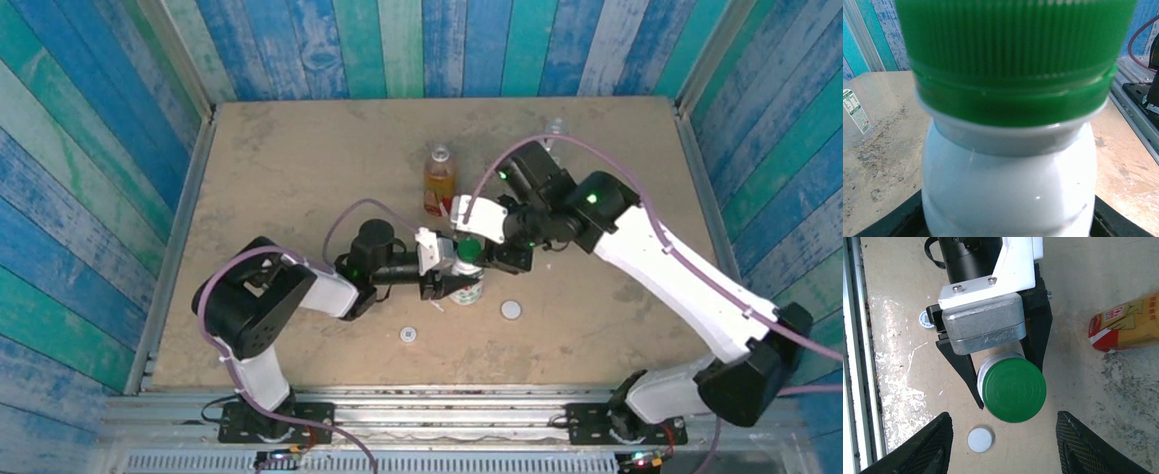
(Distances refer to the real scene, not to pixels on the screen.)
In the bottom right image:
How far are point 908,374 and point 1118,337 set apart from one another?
1.044 ft

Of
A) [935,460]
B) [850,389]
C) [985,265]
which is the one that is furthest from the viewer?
[850,389]

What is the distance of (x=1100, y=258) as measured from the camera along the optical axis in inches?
14.31

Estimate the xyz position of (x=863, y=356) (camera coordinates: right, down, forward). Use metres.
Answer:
(-0.214, 0.003, 0.298)

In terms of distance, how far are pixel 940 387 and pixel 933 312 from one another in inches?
7.13

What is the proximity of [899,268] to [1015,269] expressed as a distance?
29.3cm

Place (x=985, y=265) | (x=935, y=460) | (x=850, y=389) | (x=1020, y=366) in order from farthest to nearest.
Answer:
(x=850, y=389), (x=985, y=265), (x=1020, y=366), (x=935, y=460)

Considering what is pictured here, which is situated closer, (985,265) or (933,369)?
(985,265)

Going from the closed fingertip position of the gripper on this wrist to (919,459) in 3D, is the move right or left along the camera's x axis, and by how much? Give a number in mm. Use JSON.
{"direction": "left", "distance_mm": 27}

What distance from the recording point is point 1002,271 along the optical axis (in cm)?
9.6

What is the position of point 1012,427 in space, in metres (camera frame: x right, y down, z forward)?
(0.019, 0.119, 0.314)

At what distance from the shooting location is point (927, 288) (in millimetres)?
315

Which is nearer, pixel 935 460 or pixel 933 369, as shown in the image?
pixel 935 460

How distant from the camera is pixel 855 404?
287mm

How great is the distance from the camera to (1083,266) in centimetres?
35.7

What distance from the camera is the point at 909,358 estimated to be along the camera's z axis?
302 millimetres

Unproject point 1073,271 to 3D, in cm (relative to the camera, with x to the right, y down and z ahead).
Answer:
(13.3, -15.3, 35.3)

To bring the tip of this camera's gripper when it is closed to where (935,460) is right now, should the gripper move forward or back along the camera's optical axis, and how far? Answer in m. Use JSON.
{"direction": "back", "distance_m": 0.018}

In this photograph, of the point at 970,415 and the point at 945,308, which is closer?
the point at 945,308

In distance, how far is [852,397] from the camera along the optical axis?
0.949 feet

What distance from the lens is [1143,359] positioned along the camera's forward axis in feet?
1.17

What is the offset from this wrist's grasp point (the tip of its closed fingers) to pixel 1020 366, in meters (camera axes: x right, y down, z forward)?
(0.009, -0.025, 0.015)

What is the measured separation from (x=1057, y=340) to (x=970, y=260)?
221 millimetres

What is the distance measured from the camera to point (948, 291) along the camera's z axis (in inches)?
4.10

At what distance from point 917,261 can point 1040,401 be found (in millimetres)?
318

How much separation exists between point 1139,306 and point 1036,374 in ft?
0.69

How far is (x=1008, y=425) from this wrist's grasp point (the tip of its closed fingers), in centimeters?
23.3
